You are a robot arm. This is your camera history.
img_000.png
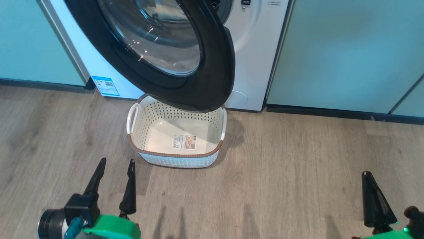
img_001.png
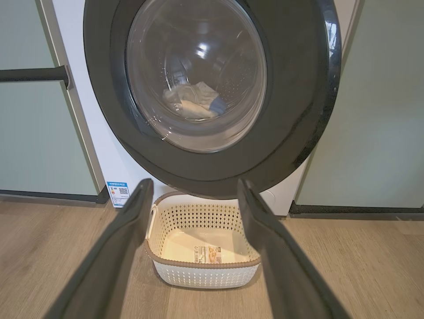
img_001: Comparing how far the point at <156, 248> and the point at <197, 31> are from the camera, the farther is the point at <156, 248>.
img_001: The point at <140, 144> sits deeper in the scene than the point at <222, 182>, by 0.08m.
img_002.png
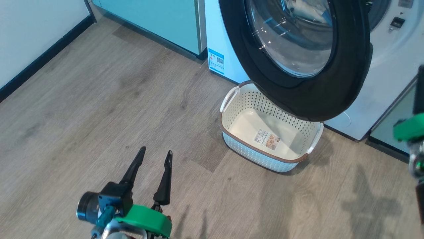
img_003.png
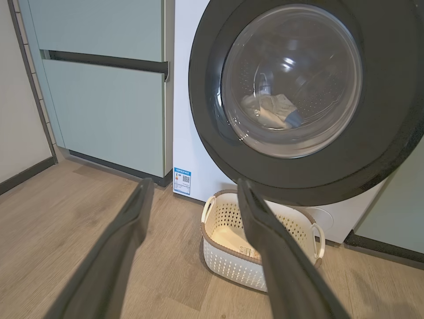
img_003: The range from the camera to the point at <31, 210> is 0.76m.
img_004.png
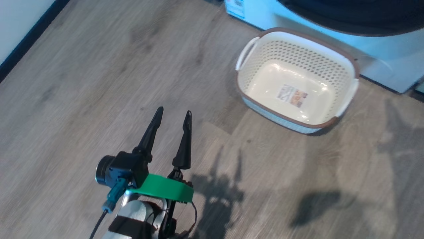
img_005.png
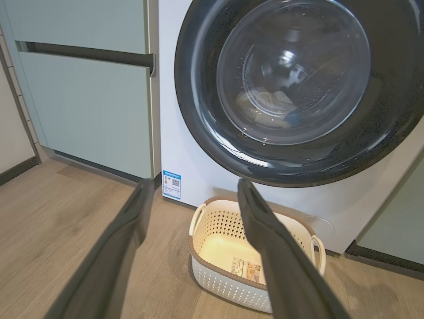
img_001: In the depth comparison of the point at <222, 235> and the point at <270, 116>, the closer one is the point at <270, 116>.
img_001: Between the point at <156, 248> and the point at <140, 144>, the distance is 0.28m.
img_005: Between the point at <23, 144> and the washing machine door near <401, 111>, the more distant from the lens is the point at <23, 144>.
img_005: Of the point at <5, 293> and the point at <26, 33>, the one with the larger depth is the point at <26, 33>.
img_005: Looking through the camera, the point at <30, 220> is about 0.69m away.
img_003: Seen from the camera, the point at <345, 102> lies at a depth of 0.49m.
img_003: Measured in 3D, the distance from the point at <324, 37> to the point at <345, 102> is 0.15m.
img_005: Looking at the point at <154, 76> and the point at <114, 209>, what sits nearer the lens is the point at <154, 76>.
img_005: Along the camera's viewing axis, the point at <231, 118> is 0.55m out.
